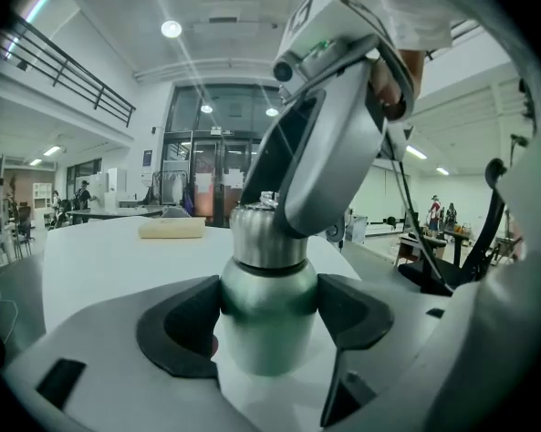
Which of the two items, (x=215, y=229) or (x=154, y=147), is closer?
(x=215, y=229)

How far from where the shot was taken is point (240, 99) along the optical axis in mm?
3190

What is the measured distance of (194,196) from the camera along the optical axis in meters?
3.26

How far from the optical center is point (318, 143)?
43mm

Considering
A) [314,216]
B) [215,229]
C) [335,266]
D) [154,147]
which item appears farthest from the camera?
[154,147]

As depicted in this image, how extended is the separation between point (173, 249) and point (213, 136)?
3840 mm

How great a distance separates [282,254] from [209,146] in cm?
397.9

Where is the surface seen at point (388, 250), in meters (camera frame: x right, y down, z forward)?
(2.928, 0.868, 2.798)

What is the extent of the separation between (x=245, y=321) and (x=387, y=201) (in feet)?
18.61

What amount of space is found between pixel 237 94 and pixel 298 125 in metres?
4.74

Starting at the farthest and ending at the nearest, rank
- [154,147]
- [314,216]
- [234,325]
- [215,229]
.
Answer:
[154,147] > [215,229] > [234,325] > [314,216]

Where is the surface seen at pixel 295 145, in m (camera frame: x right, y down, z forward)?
(0.022, -0.064, 0.114)

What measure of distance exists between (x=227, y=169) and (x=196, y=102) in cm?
233.4

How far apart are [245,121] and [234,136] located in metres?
0.55

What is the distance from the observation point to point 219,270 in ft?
0.82

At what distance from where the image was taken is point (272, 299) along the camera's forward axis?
0.196 feet

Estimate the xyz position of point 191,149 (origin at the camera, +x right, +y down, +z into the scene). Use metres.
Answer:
(-2.092, -1.746, 3.100)

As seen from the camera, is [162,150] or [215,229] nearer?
[215,229]

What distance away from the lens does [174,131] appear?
116.45 inches

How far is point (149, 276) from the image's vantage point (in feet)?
0.64

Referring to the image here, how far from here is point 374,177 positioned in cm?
384.1

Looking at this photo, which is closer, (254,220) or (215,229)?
(254,220)

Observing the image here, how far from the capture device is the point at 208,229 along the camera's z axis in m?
0.53
